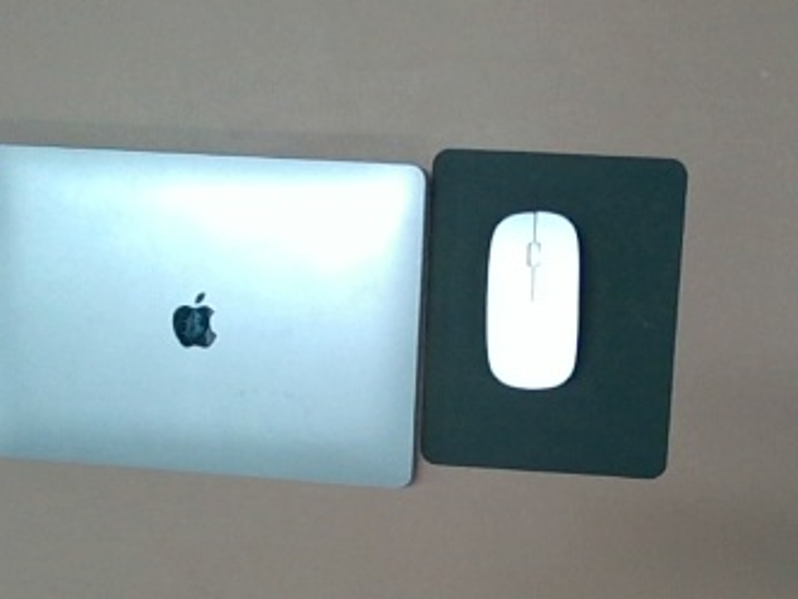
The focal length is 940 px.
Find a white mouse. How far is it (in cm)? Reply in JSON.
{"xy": [534, 248], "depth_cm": 59.8}
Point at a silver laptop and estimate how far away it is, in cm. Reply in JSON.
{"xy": [198, 313], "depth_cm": 61.6}
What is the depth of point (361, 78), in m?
0.600
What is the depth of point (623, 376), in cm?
61.2
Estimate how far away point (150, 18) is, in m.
0.604
